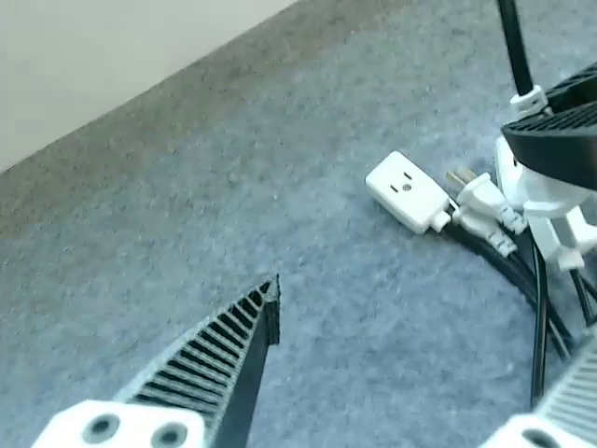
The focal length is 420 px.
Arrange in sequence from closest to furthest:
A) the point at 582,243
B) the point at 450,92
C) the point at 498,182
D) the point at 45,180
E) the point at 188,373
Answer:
1. the point at 188,373
2. the point at 582,243
3. the point at 498,182
4. the point at 450,92
5. the point at 45,180

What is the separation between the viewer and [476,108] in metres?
0.29

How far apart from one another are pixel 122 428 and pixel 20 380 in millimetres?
304

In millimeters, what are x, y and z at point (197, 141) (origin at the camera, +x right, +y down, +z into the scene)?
(-90, -74, 371)

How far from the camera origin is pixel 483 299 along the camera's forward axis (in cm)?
23.3

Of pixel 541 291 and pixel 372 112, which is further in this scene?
pixel 372 112

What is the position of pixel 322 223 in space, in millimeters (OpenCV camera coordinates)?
(16, -1, 289)

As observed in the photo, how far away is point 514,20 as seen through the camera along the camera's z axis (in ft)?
0.38

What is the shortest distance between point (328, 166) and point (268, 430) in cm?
17.9

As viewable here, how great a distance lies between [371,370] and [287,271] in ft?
0.27

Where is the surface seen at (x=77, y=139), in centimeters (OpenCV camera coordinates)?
(-22.6, -8.8, 43.3)

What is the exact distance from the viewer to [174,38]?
1.445ft

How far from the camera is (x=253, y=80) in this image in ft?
1.27

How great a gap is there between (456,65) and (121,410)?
12.74 inches

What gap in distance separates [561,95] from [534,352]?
13.8cm

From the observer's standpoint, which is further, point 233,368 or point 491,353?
point 491,353

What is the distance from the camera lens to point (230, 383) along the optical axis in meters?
0.09

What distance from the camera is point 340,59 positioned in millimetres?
362

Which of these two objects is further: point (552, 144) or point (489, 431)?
point (489, 431)

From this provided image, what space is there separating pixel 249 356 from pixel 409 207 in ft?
0.57

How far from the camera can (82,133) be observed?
17.13 inches

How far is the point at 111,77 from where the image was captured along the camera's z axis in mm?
449

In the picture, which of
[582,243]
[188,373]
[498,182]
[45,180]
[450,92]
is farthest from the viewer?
[45,180]
